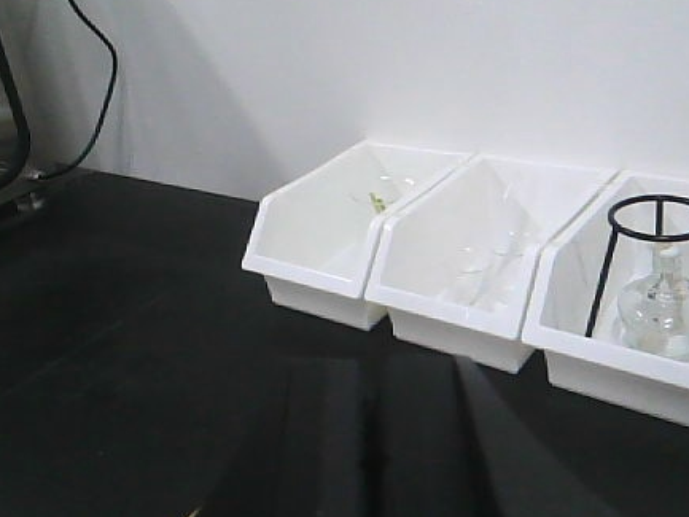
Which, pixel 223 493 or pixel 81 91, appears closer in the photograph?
pixel 223 493

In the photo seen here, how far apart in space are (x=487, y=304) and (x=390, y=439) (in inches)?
27.62

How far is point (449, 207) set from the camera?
799 millimetres

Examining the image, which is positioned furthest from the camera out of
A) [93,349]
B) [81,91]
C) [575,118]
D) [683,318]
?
[81,91]

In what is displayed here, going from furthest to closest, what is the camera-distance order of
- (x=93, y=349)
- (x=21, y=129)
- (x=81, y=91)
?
1. (x=81, y=91)
2. (x=21, y=129)
3. (x=93, y=349)

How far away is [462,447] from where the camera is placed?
95mm

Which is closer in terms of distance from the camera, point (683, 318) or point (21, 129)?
point (683, 318)

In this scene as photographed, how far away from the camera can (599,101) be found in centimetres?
74.8

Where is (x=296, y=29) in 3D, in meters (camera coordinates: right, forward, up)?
(-0.058, 0.933, 0.276)

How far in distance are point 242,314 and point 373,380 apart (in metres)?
0.749

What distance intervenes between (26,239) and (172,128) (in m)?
0.254

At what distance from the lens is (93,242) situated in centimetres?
106.9

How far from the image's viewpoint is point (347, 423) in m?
0.097

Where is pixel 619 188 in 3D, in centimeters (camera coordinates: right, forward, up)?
(25.8, 73.0, 6.6)

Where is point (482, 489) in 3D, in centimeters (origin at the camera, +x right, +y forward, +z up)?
(1.5, 8.7, -2.5)

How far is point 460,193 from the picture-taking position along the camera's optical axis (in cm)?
81.1

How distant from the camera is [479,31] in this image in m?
0.790

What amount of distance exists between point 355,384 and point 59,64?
1.277 m

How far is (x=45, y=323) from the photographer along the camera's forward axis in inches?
35.00

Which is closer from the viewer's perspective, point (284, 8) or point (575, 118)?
point (575, 118)

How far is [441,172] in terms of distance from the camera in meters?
0.828

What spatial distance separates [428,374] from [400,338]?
25.61 inches

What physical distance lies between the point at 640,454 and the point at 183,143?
798 mm
